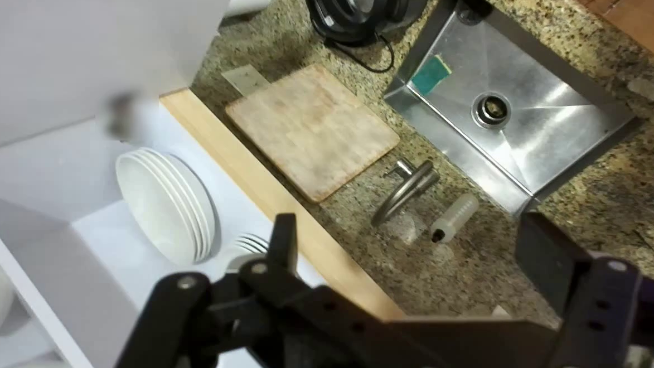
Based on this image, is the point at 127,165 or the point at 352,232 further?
the point at 352,232

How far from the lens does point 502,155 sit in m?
1.208

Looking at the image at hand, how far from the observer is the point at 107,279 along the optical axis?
2.591 ft

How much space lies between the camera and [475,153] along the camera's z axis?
48.52 inches

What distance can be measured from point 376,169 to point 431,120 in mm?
245

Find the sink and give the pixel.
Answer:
(532, 139)

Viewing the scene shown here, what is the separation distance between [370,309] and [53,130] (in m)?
0.544

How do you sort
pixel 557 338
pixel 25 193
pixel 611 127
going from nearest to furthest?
1. pixel 557 338
2. pixel 25 193
3. pixel 611 127

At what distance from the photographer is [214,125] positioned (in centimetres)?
73.9

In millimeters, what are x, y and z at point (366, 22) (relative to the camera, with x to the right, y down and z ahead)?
(82, -337, 858)

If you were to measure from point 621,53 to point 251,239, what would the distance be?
794 mm

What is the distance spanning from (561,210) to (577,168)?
0.109 metres

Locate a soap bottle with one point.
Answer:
(456, 216)

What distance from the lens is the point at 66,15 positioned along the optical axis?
0.428 m

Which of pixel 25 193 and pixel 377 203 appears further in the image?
pixel 377 203

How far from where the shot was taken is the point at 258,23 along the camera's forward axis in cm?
141.7

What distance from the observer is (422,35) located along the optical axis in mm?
1087

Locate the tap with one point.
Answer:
(405,193)

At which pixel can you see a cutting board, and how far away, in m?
(311, 131), 1.144 m

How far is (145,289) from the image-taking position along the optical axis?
799 millimetres

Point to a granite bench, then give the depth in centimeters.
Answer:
(615, 178), 89.6 centimeters

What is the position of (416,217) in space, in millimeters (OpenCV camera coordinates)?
(254, 94, 1152)
